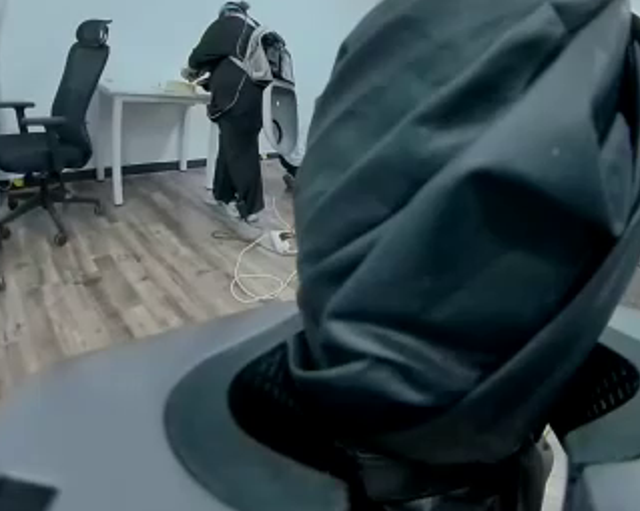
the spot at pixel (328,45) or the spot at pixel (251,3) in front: the spot at pixel (251,3)
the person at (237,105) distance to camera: 1.75 m
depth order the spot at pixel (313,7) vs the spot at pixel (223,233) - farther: the spot at pixel (313,7)
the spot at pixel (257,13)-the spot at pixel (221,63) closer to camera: the spot at pixel (221,63)
